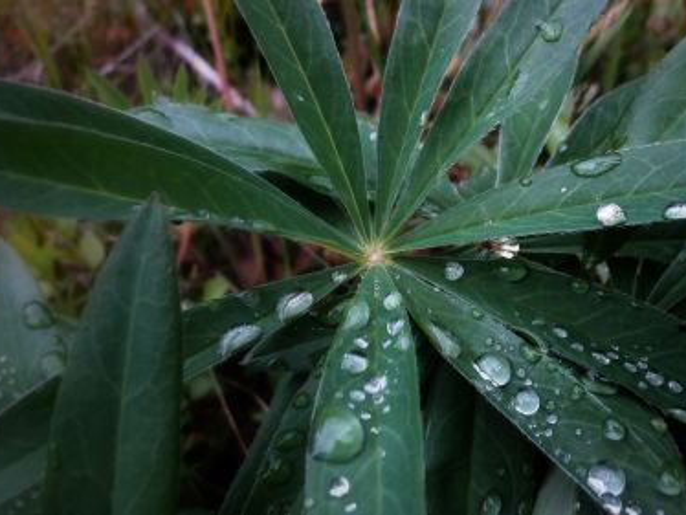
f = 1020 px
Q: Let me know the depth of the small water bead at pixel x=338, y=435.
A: around 14 centimetres
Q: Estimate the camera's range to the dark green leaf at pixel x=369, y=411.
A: around 14 centimetres
